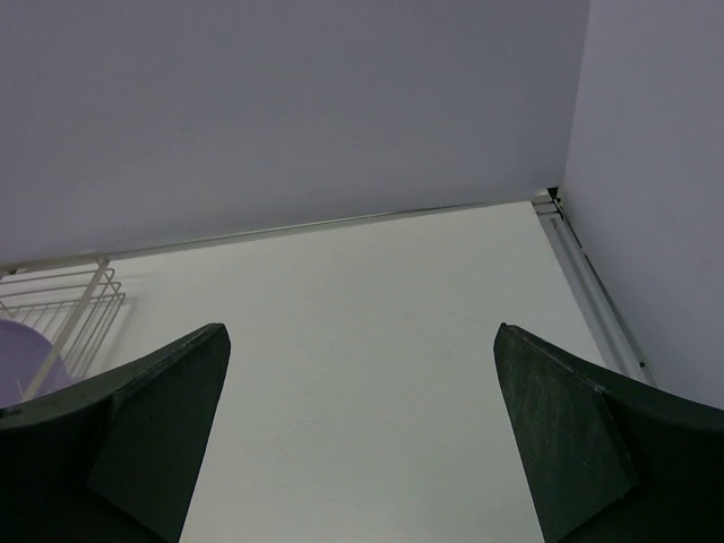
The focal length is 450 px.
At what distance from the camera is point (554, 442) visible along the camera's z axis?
0.101 metres

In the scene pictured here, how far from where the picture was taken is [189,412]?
11.7 cm

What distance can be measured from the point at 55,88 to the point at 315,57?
41.8cm

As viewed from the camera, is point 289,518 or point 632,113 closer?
point 289,518

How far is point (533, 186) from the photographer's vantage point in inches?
32.90

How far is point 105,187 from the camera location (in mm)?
841

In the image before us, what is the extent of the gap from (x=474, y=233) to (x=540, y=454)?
0.688 m

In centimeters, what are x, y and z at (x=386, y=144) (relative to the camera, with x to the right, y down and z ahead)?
(4.9, -21.8, 77.6)

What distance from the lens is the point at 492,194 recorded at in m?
0.850

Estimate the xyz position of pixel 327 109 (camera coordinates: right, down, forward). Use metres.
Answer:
(-0.050, -0.263, 0.728)

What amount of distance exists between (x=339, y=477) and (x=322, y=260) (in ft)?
1.243

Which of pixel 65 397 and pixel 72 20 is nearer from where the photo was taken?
pixel 65 397

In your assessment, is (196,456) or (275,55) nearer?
(196,456)

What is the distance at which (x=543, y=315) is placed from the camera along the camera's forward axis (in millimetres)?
622

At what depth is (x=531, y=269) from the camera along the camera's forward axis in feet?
2.249

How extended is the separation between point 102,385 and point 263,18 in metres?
0.662

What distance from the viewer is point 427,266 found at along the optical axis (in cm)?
73.4
